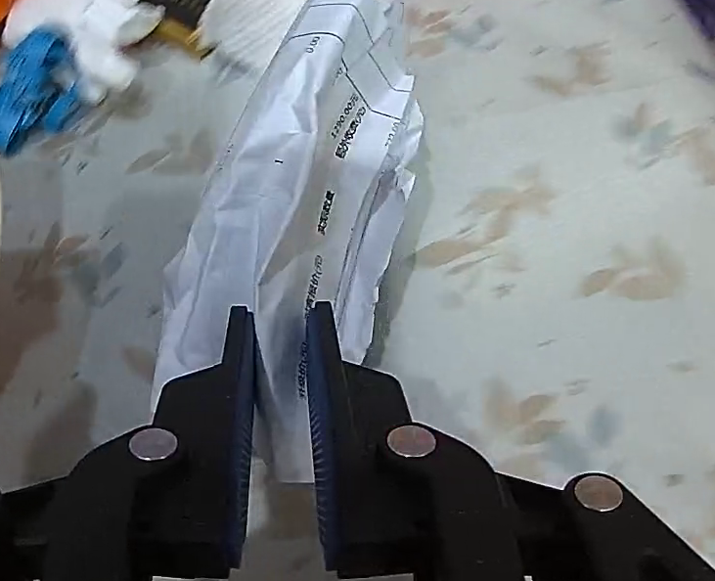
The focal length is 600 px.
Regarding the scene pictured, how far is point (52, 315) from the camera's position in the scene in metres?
0.189

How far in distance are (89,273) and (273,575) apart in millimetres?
118

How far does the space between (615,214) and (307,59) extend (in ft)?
0.361

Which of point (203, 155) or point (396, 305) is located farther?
point (203, 155)

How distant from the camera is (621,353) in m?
0.160

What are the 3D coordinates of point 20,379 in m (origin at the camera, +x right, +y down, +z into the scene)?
(-0.110, 0.034, 0.179)

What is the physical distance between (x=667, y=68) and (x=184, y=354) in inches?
7.69

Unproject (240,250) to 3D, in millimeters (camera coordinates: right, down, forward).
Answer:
(-24, -8, 121)

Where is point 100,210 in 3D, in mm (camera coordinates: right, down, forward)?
(-94, -27, 206)

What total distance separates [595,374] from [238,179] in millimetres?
109

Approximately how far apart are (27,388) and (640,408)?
18.5 centimetres

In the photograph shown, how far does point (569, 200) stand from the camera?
183 mm

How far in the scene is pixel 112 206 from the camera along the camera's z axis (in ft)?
0.677

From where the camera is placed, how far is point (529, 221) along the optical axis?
182 mm

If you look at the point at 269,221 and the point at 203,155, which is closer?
the point at 269,221

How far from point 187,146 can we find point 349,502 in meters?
0.172

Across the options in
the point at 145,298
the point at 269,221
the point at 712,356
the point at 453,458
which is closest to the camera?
the point at 453,458

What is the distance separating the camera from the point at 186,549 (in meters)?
0.068

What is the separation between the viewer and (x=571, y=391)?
0.159 metres

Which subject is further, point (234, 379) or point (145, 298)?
point (145, 298)

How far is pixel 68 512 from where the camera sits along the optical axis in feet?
0.212

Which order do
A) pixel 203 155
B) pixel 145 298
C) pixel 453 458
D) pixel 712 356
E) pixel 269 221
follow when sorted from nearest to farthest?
pixel 453 458
pixel 269 221
pixel 712 356
pixel 145 298
pixel 203 155

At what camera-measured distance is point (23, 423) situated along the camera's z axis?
0.566 feet
